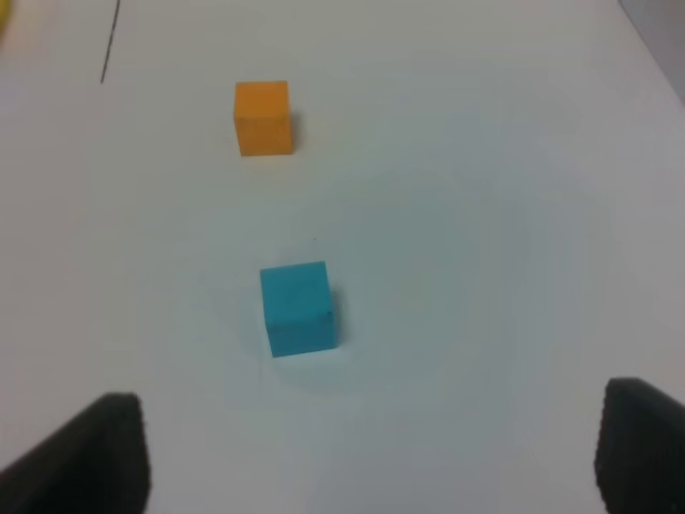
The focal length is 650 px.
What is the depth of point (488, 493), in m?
0.346
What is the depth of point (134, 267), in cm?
43.5
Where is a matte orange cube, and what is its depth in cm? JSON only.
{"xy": [262, 109], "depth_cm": 47.7}
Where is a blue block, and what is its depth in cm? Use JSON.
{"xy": [295, 291], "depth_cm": 36.6}
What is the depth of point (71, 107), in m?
0.536
